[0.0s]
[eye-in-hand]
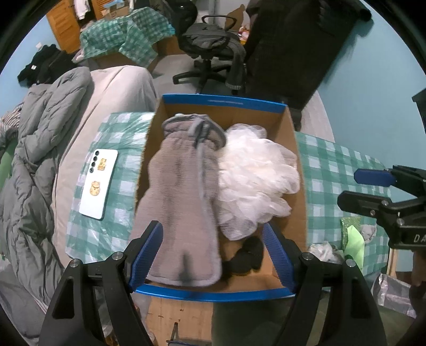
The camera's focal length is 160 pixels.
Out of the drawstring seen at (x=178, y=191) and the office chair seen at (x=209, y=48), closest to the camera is the drawstring.
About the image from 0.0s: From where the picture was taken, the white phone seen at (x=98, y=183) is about 0.30 m away.
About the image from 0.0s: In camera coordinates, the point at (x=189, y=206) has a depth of 0.18 m.
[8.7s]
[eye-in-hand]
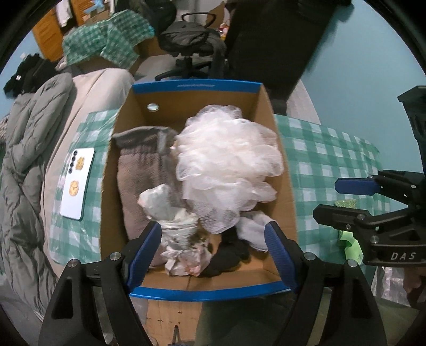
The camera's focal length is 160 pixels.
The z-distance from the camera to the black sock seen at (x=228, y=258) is 0.22 m.
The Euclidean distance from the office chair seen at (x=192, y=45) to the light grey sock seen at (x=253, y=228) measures 1.09 m.
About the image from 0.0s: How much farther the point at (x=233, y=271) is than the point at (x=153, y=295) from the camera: 0.09 m.
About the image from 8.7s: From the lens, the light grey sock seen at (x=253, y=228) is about 0.20 m away.
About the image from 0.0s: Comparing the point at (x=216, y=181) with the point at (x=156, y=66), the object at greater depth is the point at (x=156, y=66).
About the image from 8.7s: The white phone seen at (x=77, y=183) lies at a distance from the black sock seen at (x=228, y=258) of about 0.33 m.
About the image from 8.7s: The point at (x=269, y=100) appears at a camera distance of 1.04 m.
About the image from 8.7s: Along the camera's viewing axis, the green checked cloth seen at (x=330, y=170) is 0.32 m out.
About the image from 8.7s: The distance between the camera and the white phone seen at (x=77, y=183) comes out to 0.26 m.
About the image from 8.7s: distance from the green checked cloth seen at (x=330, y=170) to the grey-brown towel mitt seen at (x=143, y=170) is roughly 0.39 m
